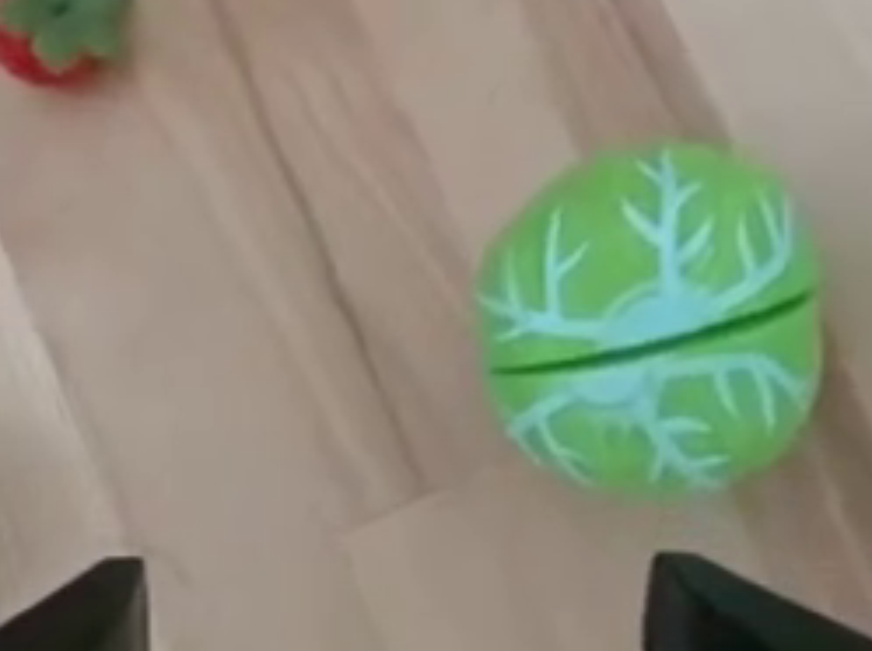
Measured lengthwise in real life, which is shorter, the bright green ball at (649, 267) or the small red strawberry at (57, 1)?
The small red strawberry
Toward which side of the frame must the small red strawberry at (57, 1) be moved to get to the bright green ball at (649, 267)? Say left or right.
Right
Compared with the bright green ball at (649, 267), is the small red strawberry at (57, 1) closer to the camera or farther from it?
Farther
Direction in the image for moving the small red strawberry at (57, 1) to the bright green ball at (649, 267)? Answer up or down.
Down
